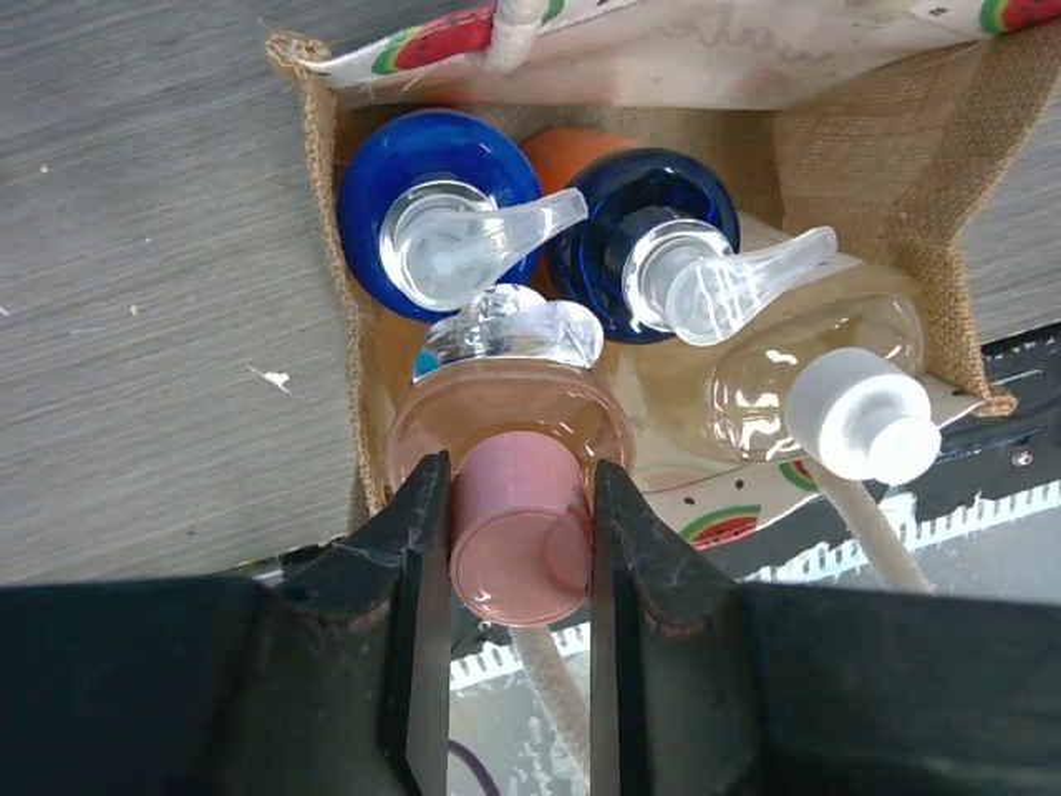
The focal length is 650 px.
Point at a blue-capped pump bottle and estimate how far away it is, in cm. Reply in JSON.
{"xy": [448, 216], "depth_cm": 12.9}
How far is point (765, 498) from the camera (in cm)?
21.7
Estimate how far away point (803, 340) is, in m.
0.174
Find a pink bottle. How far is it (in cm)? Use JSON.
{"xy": [506, 397], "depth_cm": 15.5}
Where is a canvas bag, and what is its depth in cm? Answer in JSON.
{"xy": [892, 156], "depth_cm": 21.5}
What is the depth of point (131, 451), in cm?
32.7
